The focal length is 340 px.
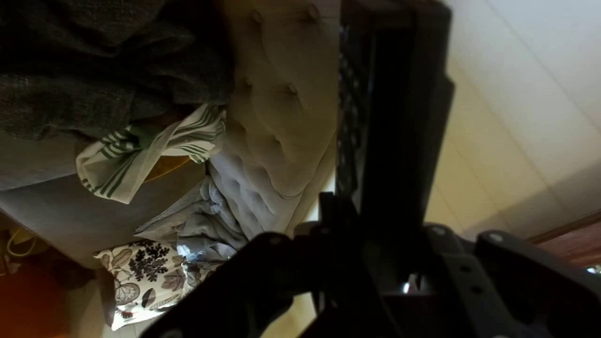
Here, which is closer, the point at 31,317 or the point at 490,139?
the point at 490,139

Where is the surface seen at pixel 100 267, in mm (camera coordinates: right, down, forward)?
(-871, 413, 1482)

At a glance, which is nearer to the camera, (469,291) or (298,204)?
(469,291)

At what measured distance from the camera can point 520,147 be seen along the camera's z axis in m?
0.400

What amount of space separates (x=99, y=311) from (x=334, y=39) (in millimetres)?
1748

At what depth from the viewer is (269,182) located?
917mm

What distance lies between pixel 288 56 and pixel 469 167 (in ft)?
1.073

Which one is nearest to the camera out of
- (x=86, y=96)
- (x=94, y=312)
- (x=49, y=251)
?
(x=86, y=96)

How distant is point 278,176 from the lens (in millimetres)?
843

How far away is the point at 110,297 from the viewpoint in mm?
1414

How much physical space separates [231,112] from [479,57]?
0.580 metres

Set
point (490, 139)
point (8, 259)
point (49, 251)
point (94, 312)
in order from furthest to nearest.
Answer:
point (94, 312) → point (49, 251) → point (8, 259) → point (490, 139)

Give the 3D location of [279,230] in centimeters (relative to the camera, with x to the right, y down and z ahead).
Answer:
(-7.7, 19.4, 113.1)

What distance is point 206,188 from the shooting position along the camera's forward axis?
1.299 metres

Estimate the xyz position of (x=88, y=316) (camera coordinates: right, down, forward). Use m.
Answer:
(-1.009, 0.680, 1.618)

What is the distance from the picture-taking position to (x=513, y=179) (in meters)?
0.420

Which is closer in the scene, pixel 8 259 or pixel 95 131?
pixel 95 131

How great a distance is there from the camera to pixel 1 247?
1171mm

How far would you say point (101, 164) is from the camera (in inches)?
23.03

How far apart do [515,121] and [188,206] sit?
3.812 ft

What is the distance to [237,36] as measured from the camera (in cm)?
63.1

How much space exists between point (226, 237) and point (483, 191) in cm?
109.9

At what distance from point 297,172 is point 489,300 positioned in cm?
72.3
